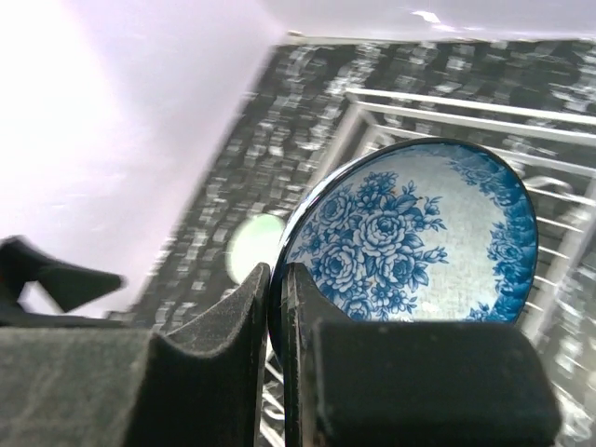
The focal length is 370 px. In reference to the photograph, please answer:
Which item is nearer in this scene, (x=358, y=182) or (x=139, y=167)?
(x=358, y=182)

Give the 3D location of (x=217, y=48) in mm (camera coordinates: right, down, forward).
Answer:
(-164, -359, 735)

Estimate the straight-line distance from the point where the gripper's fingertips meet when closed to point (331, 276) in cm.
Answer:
3.0

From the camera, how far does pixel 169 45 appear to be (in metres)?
0.676

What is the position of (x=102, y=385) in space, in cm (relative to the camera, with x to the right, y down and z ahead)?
(-1.6, 1.3, 3.0)

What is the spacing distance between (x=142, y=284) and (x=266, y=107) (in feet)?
1.518

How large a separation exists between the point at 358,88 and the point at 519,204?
1.643 ft

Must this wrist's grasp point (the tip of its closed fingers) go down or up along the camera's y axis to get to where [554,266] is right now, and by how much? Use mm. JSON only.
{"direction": "down", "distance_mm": 23}

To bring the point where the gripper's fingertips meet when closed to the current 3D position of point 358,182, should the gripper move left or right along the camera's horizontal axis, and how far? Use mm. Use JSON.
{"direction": "right", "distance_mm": 34}

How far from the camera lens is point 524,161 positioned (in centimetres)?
41.5

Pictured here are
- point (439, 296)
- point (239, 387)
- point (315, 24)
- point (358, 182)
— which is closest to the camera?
point (239, 387)

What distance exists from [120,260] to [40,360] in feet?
2.729

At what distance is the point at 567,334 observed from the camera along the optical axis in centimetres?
33.8

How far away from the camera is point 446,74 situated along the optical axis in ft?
1.716

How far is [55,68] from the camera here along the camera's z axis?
0.586m

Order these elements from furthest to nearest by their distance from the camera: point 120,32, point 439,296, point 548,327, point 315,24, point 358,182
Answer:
point 315,24 → point 120,32 → point 548,327 → point 439,296 → point 358,182

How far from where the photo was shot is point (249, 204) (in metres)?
0.675

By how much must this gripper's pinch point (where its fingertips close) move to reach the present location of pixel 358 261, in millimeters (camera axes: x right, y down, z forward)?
(36, -1, 22)

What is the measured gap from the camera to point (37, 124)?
601mm

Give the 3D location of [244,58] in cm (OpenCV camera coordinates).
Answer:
(-11.6, -36.0, 77.7)

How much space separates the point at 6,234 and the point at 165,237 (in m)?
0.278

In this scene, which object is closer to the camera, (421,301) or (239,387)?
(239,387)

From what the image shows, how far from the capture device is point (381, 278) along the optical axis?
0.571 ft

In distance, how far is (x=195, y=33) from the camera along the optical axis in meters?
0.697

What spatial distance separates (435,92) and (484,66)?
6.9 cm

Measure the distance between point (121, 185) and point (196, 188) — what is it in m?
0.151

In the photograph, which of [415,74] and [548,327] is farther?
[415,74]
